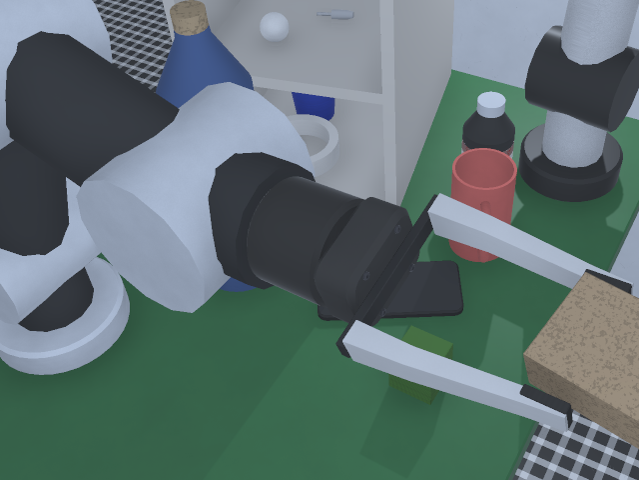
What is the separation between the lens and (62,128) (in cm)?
52.9

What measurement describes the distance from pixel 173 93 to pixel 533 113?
1.749ft

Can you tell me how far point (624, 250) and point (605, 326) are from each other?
1.33 metres

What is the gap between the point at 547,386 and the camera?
0.41m

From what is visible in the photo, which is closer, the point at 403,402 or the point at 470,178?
the point at 403,402

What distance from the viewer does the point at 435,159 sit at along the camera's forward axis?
101.0 cm

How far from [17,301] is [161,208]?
1.040 feet

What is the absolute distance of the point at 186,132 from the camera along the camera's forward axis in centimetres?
51.5

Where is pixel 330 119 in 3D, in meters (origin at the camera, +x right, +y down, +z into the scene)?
(0.015, -0.156, 1.061)

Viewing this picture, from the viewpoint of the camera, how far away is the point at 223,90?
0.54 m

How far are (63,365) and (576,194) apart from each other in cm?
58.3

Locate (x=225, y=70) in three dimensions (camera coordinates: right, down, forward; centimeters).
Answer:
(-8.2, -14.7, 71.6)

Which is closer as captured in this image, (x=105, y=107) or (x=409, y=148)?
(x=105, y=107)

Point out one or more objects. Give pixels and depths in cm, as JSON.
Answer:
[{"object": "ball", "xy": [274, 27], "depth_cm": 89.1}, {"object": "box", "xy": [632, 368], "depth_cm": 37.7}, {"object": "mug", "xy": [489, 201], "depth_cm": 82.1}]

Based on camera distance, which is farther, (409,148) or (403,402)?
(409,148)

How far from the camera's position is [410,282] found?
0.86m

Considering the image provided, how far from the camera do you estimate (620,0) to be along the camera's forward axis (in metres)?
0.79

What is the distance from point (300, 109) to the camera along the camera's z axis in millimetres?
1046
